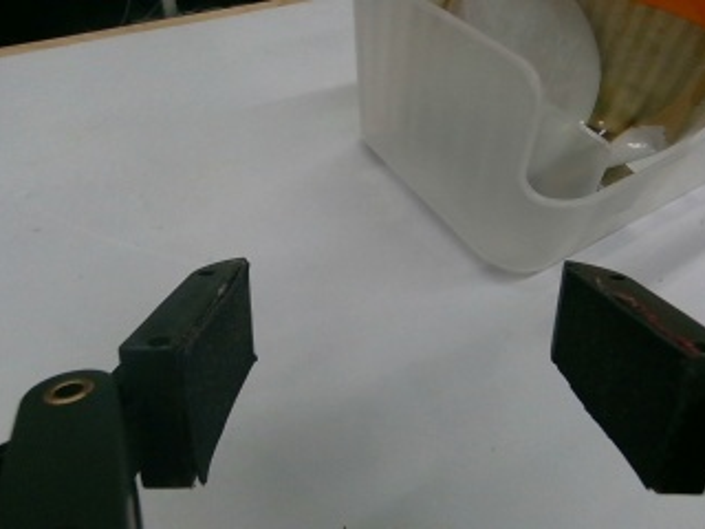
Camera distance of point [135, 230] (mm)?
It's 218 millimeters away.
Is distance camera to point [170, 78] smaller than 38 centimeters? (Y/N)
Y
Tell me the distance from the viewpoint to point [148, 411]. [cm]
Approximately 7.0 centimeters.
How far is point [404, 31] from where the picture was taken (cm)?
19.0 centimeters or so.
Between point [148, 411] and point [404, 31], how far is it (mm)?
Around 173 millimeters, point to point.
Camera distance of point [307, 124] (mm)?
Roughly 277 millimeters.
